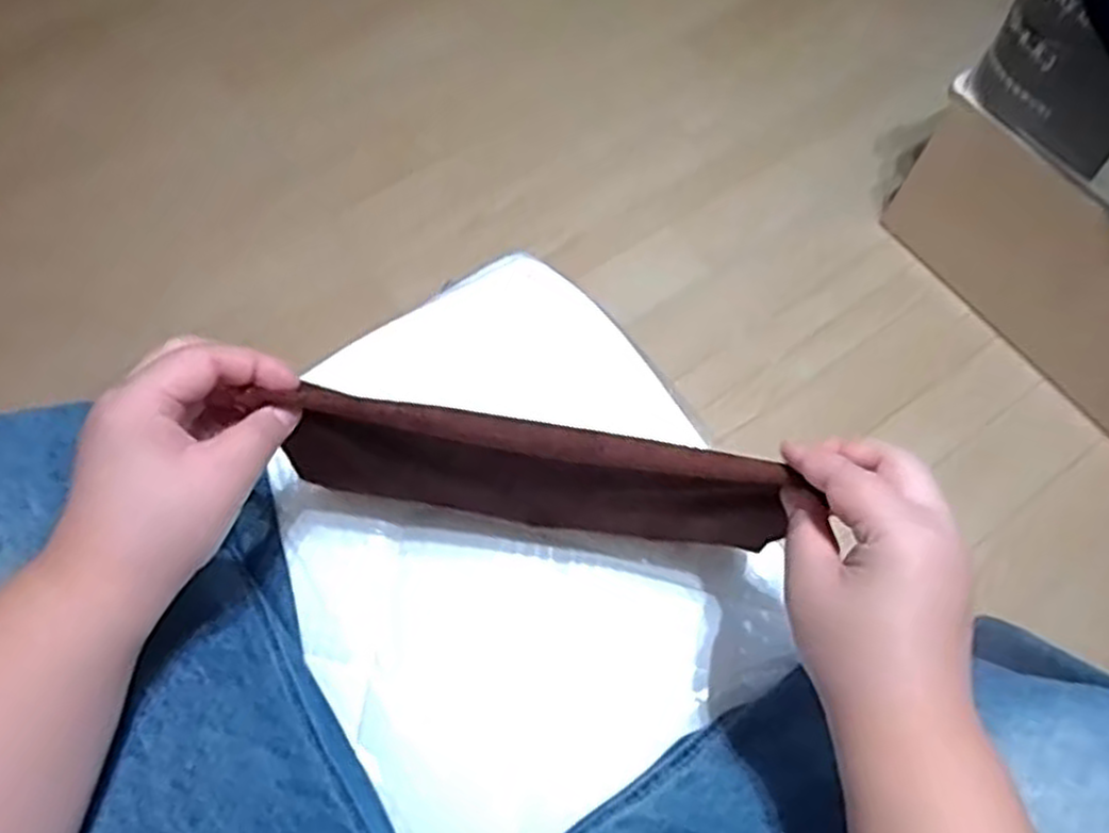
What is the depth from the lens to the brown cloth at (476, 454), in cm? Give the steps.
Edge pixels: (197, 418), (787, 515)
Physical size across the line of sight ~ 34.5 cm
Size in the image = sqrt((787 - 197)**2 + (515 - 418)**2) = 598 px
Focal length ~ 850 px
Distance = focal length * physical size / size in the image = 850 * 34.5 / 598 = 49.0 cm
